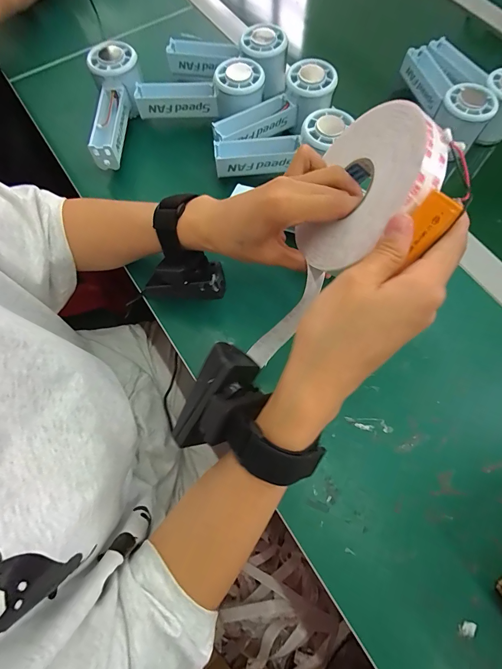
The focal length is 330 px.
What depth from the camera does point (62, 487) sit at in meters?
0.20

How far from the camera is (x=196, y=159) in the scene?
40.5cm

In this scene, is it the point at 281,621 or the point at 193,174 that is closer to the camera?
the point at 193,174

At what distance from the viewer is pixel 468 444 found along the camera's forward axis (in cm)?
29.4

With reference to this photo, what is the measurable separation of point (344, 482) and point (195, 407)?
160 mm

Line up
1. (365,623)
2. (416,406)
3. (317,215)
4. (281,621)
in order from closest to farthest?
(317,215), (365,623), (416,406), (281,621)

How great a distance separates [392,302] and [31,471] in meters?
0.22

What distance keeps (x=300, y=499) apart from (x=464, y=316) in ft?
0.80

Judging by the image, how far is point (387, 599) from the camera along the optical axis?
255 millimetres

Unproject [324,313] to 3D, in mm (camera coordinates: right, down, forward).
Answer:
(39, -11, 173)

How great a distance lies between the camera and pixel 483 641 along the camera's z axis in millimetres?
247

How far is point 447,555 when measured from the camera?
264 millimetres

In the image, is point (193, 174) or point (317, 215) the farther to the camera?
point (193, 174)

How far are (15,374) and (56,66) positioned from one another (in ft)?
1.53

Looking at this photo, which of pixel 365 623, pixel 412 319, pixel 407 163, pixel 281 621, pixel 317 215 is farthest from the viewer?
pixel 281 621

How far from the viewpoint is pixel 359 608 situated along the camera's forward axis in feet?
0.83

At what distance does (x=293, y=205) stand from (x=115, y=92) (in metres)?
0.33

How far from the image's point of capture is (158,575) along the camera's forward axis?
0.713 feet

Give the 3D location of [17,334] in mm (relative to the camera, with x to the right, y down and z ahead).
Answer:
(-154, 0, 219)

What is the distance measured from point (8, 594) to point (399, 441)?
0.28 meters

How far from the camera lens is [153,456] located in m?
0.39

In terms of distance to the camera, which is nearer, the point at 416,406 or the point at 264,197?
the point at 264,197

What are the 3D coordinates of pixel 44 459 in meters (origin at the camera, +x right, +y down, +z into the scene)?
(-0.127, 0.077, 0.204)
